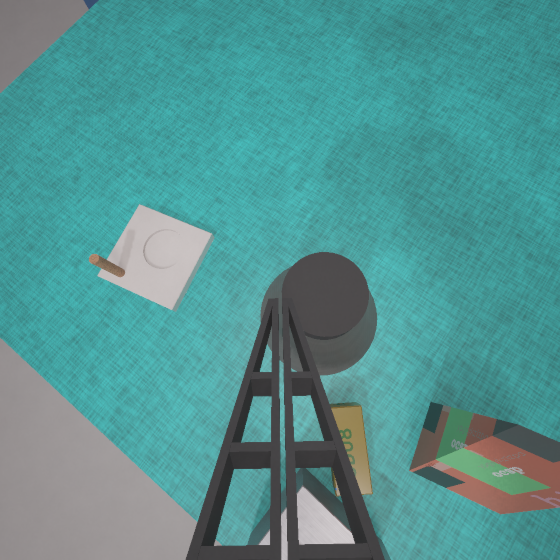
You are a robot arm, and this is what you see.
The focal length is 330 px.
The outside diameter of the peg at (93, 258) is 0.8 cm.
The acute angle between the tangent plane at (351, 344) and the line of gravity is 25°.
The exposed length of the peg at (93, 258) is 3.9 cm.
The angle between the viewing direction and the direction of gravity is 15°.
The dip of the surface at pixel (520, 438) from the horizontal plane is 64°.
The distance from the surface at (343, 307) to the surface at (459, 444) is 14.4 cm.
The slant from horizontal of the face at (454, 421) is 90°.
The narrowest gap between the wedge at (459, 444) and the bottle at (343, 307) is 7.5 cm.
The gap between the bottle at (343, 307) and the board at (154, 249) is 8.6 cm.
